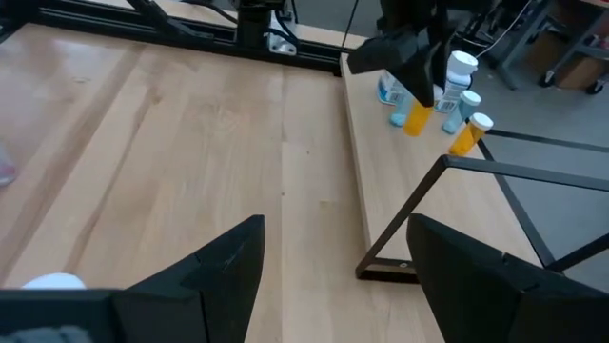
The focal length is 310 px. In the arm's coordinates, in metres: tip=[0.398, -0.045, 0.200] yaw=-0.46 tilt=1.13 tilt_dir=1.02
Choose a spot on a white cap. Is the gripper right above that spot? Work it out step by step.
White cap: at (482, 123)
Where the gripper would land: below the image
Gap right in the image ≈ 0.230 m
Gap up in the image ≈ 0.246 m
Image right, in the arm's axes = (cos(yaw), sin(yaw)) = (cos(-0.46), sin(-0.46)) = (0.896, -0.444)
Image up, in the arm's axes = (-sin(yaw), cos(yaw)) = (0.444, 0.896)
Move = gap right × image right + gap up × image up = 0.230 × (0.896, -0.444) + 0.246 × (0.444, 0.896) = (0.315, 0.118) m
Target = tip + move = (0.398, -0.045) + (0.315, 0.118) = (0.713, 0.073) m
Distance to move = √(0.315² + 0.118²) = 0.336 m
Lined up (within 0.02 m)? 0.336 ≥ 0.02, so no
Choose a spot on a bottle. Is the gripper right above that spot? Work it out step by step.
Bottle: at (463, 110)
Where the gripper would land: below the image
Gap right in the image ≈ 0.234 m
Gap up in the image ≈ 0.300 m
Image right, in the arm's axes = (cos(yaw), sin(yaw)) = (cos(-0.46), sin(-0.46)) = (0.896, -0.444)
Image up, in the arm's axes = (-sin(yaw), cos(yaw)) = (0.444, 0.896)
Move = gap right × image right + gap up × image up = 0.234 × (0.896, -0.444) + 0.300 × (0.444, 0.896) = (0.343, 0.165) m
Target = tip + move = (0.398, -0.045) + (0.343, 0.165) = (0.741, 0.120) m
Distance to move = √(0.343² + 0.165²) = 0.381 m
Lined up (within 0.02 m)? 0.381 ≥ 0.02, so no
